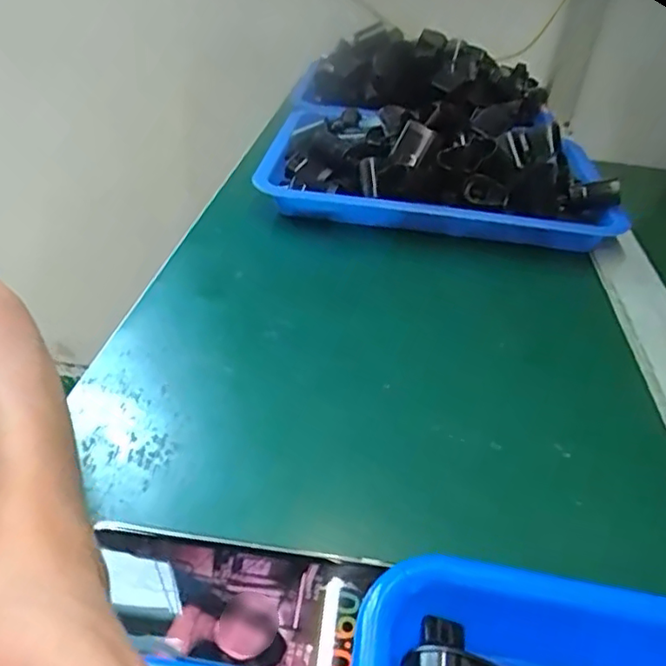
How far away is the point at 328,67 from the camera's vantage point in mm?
825

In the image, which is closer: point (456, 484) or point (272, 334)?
point (456, 484)

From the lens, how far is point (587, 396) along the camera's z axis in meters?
0.375

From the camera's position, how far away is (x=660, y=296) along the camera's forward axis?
0.472m

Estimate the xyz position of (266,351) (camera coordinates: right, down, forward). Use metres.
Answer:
(-0.045, 0.013, 0.416)

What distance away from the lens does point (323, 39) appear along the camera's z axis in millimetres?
882

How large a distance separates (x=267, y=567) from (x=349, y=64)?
2.316 ft

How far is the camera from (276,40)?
3.162ft

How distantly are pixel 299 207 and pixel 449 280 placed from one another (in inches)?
6.16

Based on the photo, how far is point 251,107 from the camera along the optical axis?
106.1cm

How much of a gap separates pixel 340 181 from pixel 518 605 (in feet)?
1.463

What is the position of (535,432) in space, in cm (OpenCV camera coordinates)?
(11.5, 5.7, 35.1)

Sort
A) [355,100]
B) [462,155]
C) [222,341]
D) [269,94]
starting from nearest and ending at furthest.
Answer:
[222,341] < [462,155] < [355,100] < [269,94]

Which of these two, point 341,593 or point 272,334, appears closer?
point 341,593

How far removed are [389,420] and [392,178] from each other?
10.88 inches

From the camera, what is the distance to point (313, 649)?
0.235 metres

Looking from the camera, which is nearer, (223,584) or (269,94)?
(223,584)

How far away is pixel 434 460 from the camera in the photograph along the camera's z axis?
35.7cm

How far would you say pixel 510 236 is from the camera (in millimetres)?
541

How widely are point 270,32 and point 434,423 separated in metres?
0.823

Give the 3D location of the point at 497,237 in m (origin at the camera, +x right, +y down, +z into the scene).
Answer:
(0.146, -0.084, 0.546)

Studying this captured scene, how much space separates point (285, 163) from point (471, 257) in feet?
0.698

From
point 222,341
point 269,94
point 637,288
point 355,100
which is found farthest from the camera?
point 269,94
